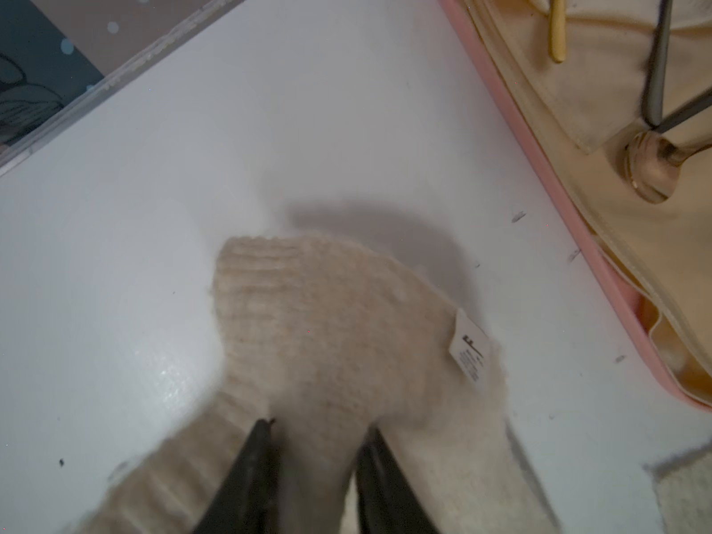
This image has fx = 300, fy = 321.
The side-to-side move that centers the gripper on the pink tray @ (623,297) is 0.175 m right.
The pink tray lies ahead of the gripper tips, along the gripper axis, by 0.079 m.
